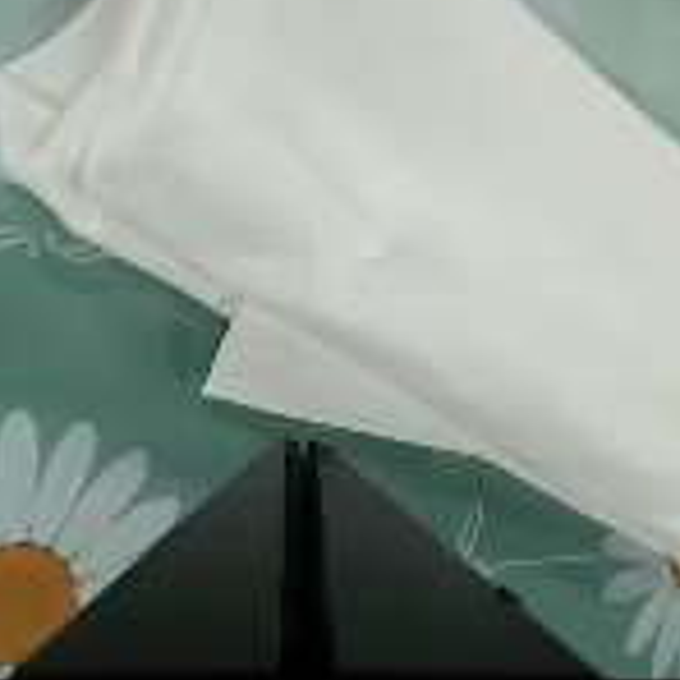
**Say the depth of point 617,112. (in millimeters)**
465

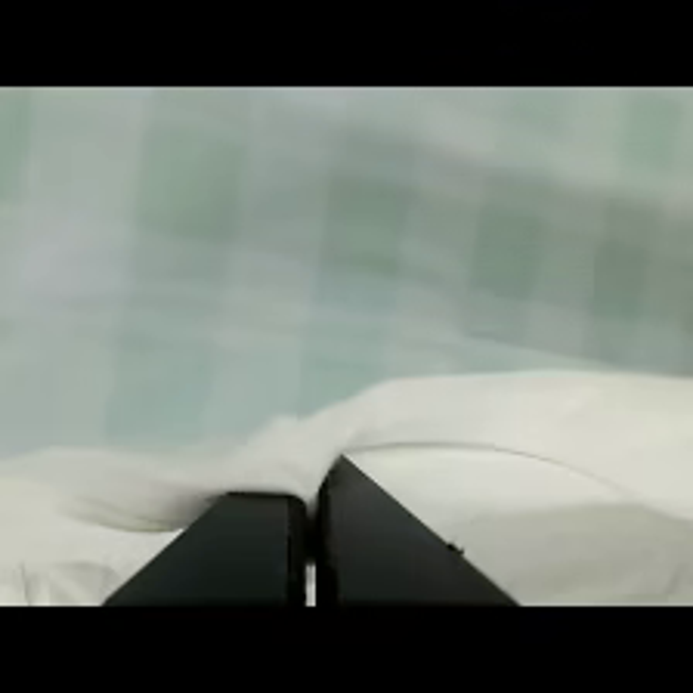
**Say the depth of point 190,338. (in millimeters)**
292

